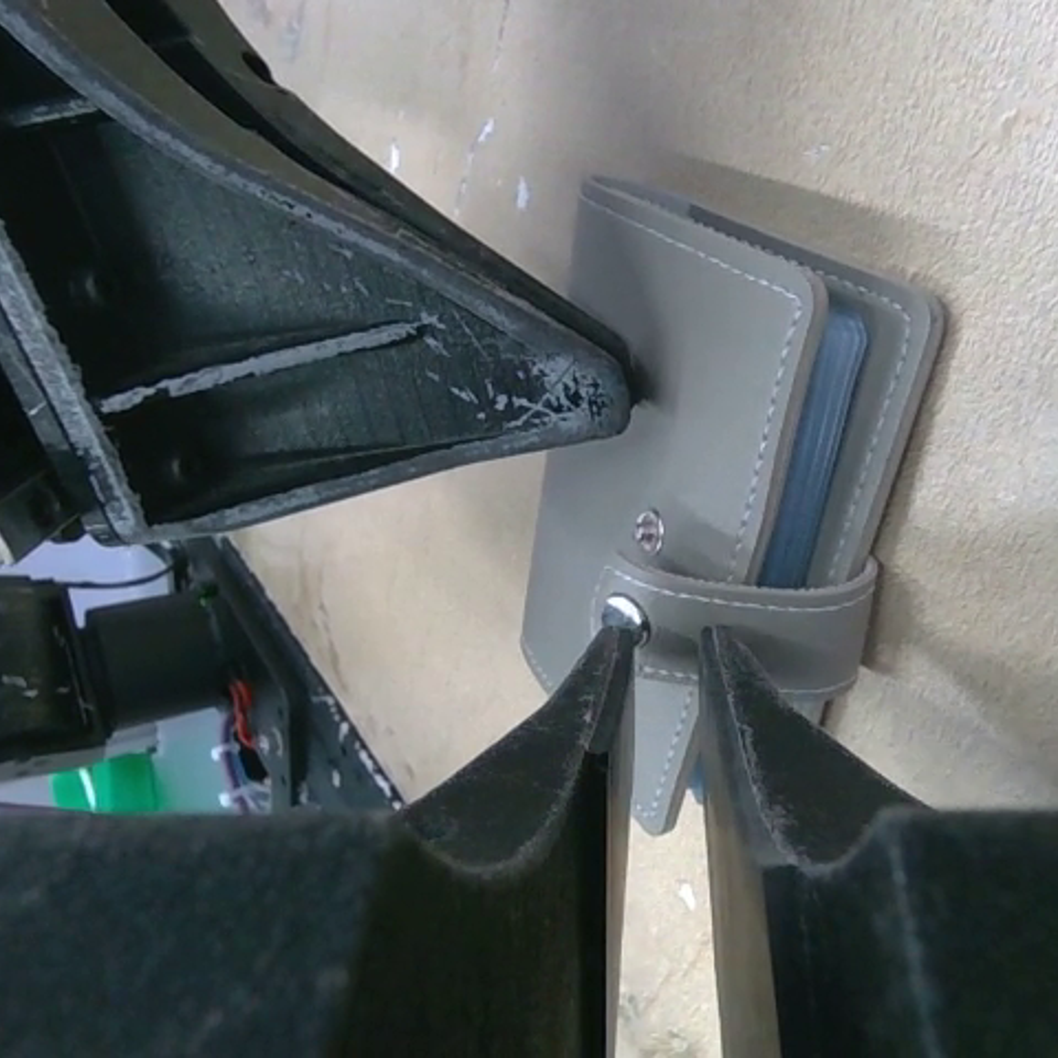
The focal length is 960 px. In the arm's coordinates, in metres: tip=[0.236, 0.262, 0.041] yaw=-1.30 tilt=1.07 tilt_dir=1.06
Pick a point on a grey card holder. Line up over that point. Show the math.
Grey card holder: at (713, 516)
Spot straight below the gripper: (683, 638)
Error right in the image ≈ -0.002 m
Error up in the image ≈ 0.018 m
Image right, in the arm's axes = (cos(yaw), sin(yaw)) = (cos(-1.30), sin(-1.30)) = (0.267, -0.964)
Image up, in the arm's axes = (-sin(yaw), cos(yaw)) = (0.964, 0.267)
Move = error right × image right + error up × image up = -0.002 × (0.267, -0.964) + 0.018 × (0.964, 0.267) = (0.017, 0.007) m
New position = tip + move = (0.236, 0.262) + (0.017, 0.007) = (0.253, 0.269) m
Distance to move = √(0.017² + 0.007²) = 0.018 m
Lined up to begin with (within 0.02 m)? 0.018 < 0.02, so yes
